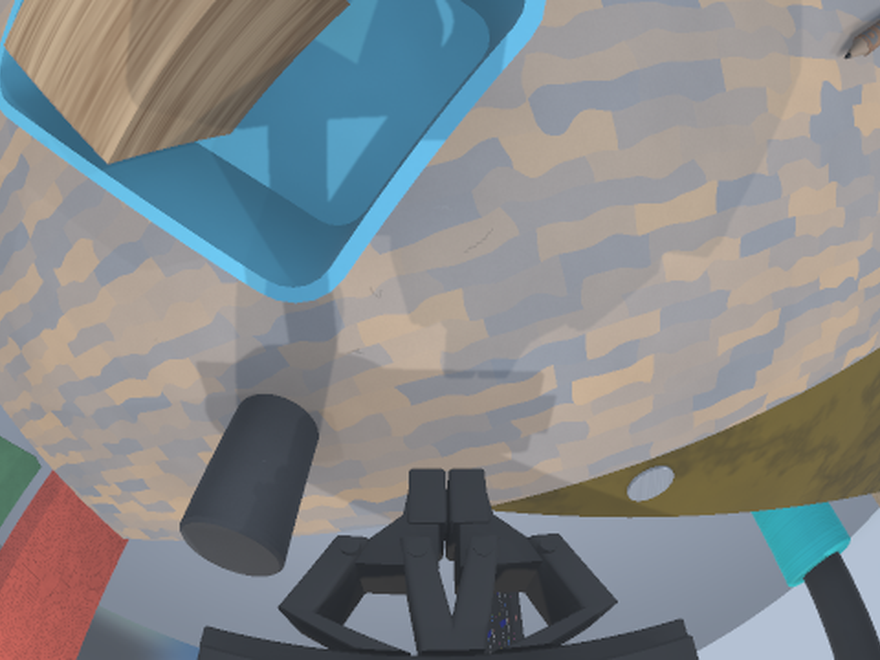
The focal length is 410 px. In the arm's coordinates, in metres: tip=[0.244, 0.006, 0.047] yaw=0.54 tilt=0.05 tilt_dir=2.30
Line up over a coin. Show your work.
Coin: pixel (649, 483)
Going straight down, the gripper lands at: (442, 418)
Gap right in the picture ≈ 0.098 m
Gap up in the picture ≈ -0.043 m
Picture right, in the arm's axes = (cos(yaw), sin(yaw)) = (cos(0.54), sin(0.54)) = (0.858, 0.514)
Picture up, in the arm's axes = (-sin(yaw), cos(yaw)) = (-0.514, 0.858)
Move = gap right × picture right + gap up × picture up = 0.098 × (0.858, 0.514) + (-0.043) × (-0.514, 0.858) = (0.106, 0.013) m
Target = tip + move = (0.244, 0.006) + (0.106, 0.013) = (0.350, 0.019) m
Length of the move = √(0.106² + 0.013²) = 0.107 m
Lined up to begin with (within 0.02 m)? 0.107 ≥ 0.02, so no
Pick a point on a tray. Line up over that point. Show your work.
Tray: pixel (307, 140)
Going straight down, the gripper lands at: (442, 418)
Gap right in the picture ≈ -0.035 m
Gap up in the picture ≈ 0.089 m
Picture right, in the arm's axes = (cos(yaw), sin(yaw)) = (cos(0.54), sin(0.54)) = (0.858, 0.514)
Picture up, in the arm's axes = (-sin(yaw), cos(yaw)) = (-0.514, 0.858)
Move = gap right × picture right + gap up × picture up = -0.035 × (0.858, 0.514) + 0.089 × (-0.514, 0.858) = (-0.076, 0.058) m
Target = tip + move = (0.244, 0.006) + (-0.076, 0.058) = (0.168, 0.064) m
Length of the move = √((-0.076)² + 0.058²) = 0.096 m
Lined up to begin with (within 0.02 m)? 0.096 ≥ 0.02, so no
